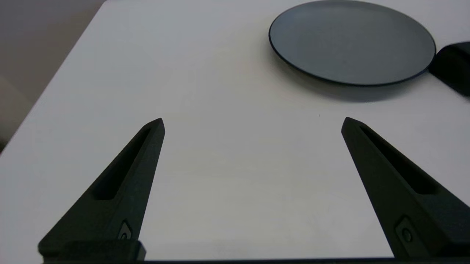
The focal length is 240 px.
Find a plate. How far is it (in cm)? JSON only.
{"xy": [351, 41], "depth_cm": 35.4}
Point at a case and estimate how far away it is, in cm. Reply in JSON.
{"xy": [451, 66], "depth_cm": 28.7}
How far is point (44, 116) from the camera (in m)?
0.307
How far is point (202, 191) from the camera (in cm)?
22.8
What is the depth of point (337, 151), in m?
0.245
